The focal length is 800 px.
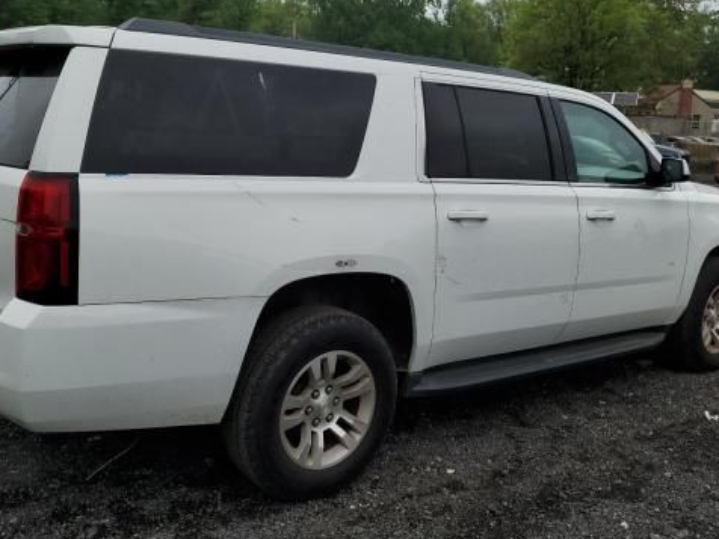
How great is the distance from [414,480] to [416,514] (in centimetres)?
30

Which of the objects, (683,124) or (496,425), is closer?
(496,425)

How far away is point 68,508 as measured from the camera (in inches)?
123

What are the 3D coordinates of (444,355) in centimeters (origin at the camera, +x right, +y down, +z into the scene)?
(39, 40, 369)

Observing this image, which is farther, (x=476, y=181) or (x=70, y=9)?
(x=70, y=9)

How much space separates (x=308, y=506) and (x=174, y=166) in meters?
1.47

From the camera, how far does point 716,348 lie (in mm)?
5291

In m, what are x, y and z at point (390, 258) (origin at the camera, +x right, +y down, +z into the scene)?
(0.13, -0.04, 3.30)

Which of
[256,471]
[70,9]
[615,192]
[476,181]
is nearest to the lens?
[256,471]

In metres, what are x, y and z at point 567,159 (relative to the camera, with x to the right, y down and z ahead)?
(1.09, -0.58, 4.20)

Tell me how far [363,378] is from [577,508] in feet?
3.44

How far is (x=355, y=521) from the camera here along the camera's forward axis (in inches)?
125

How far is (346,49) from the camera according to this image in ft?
11.2

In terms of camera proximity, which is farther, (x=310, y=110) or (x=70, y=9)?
(x=70, y=9)

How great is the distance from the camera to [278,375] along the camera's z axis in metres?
3.02

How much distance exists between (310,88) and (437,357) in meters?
1.33

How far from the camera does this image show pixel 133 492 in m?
3.28

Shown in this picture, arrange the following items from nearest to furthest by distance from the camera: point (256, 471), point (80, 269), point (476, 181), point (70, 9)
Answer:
1. point (80, 269)
2. point (256, 471)
3. point (476, 181)
4. point (70, 9)

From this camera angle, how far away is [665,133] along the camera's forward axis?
51.6 m

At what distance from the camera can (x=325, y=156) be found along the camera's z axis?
322 centimetres

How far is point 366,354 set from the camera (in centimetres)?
328

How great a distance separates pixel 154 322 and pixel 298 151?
0.89 m

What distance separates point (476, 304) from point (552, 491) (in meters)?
0.88
